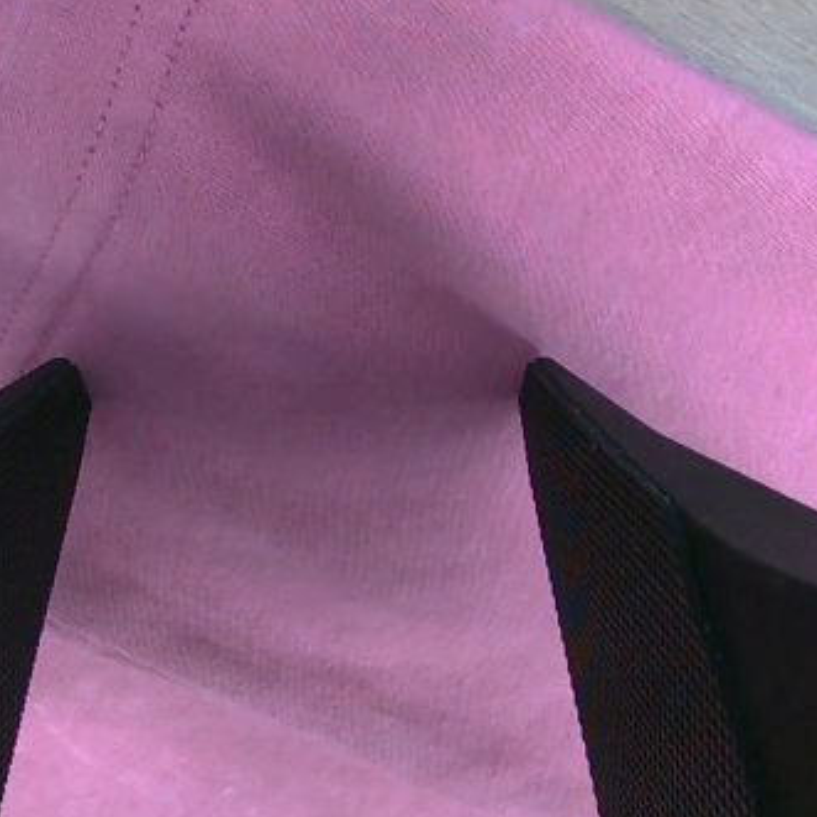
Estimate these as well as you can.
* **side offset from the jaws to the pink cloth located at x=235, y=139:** 0.01 meters to the left
